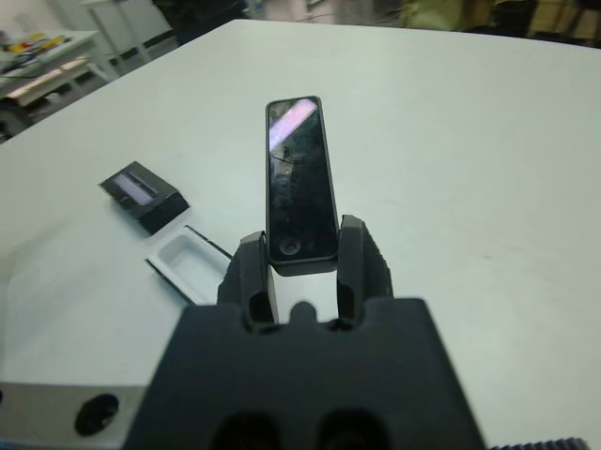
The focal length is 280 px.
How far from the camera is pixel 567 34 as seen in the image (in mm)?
1651

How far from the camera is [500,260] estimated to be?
0.21 metres

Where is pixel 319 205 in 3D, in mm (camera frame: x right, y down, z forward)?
(4, -15, 119)

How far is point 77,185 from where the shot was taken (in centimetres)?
38.7

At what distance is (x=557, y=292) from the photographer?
0.19m

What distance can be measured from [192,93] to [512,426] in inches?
25.05

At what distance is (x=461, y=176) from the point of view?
0.27 m

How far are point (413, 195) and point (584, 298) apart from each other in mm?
144

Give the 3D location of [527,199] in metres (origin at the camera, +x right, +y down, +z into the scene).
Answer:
(0.188, -0.036, 0.240)

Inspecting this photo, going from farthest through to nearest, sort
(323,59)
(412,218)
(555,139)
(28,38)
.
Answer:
(28,38), (323,59), (555,139), (412,218)

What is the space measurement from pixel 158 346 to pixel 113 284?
92mm

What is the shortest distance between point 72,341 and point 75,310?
0.106 feet

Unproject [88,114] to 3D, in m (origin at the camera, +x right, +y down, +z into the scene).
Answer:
(-0.448, -0.254, 0.555)

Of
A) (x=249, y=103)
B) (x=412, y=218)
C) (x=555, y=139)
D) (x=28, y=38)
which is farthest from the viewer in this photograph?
(x=28, y=38)

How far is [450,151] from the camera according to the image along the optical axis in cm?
29.7

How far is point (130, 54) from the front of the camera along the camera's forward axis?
112.47 inches

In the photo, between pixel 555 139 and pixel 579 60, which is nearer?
pixel 555 139

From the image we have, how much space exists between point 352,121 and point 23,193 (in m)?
0.49

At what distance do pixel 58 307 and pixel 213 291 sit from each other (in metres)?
0.16

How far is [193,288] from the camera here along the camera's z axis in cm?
23.8

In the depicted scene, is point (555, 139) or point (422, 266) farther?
point (555, 139)

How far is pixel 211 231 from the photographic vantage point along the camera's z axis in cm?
28.2

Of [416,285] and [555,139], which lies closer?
[416,285]
